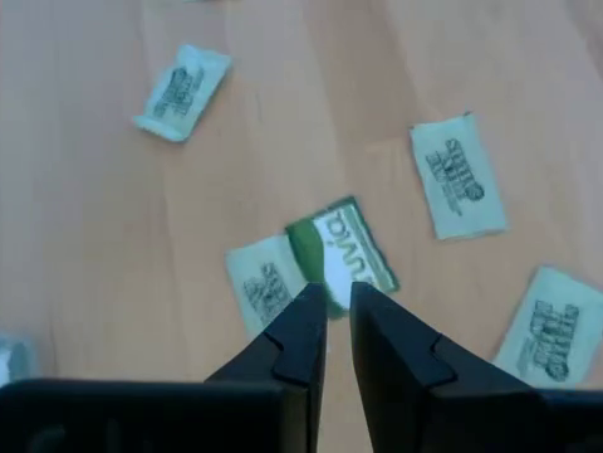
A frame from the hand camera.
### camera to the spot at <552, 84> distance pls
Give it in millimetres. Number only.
214

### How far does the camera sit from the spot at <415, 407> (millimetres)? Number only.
61

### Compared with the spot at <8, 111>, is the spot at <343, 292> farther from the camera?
no

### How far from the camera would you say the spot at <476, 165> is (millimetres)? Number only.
203

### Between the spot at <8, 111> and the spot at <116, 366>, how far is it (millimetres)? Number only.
164

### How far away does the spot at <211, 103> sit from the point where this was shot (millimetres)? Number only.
223

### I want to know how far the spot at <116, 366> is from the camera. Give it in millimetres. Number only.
187

